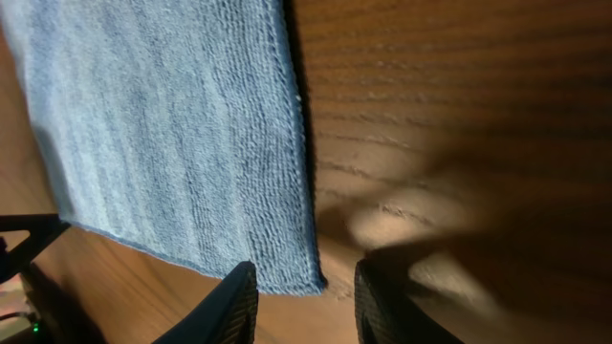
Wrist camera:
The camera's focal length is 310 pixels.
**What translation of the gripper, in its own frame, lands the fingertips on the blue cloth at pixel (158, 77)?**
0.065m left, then 0.052m up, then 0.070m forward

